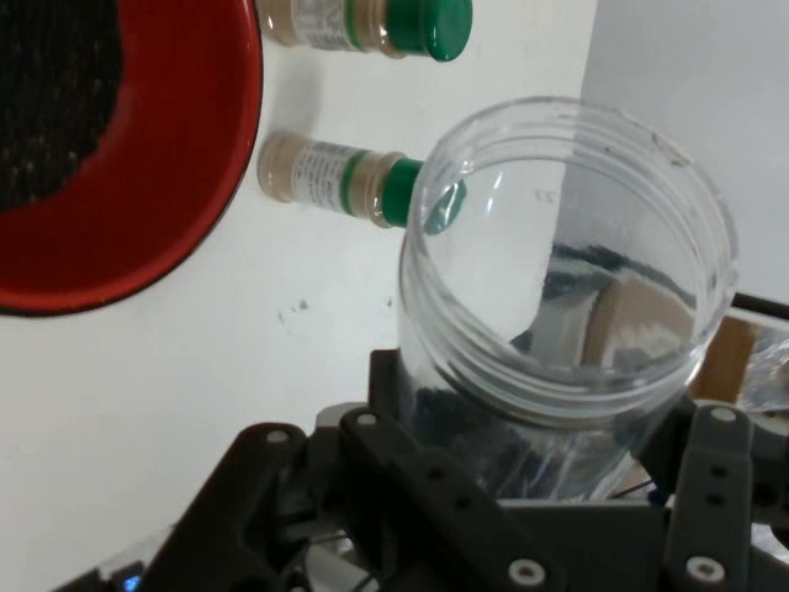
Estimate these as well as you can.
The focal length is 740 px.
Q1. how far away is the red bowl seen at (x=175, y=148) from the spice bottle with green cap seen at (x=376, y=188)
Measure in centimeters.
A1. 9.6 centimetres.

